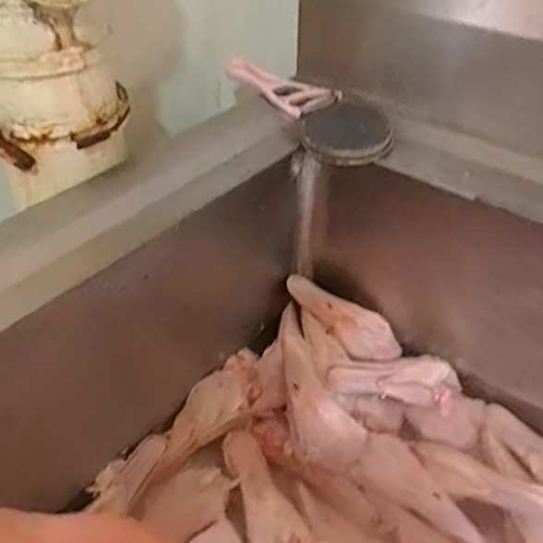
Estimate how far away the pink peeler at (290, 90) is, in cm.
59.2
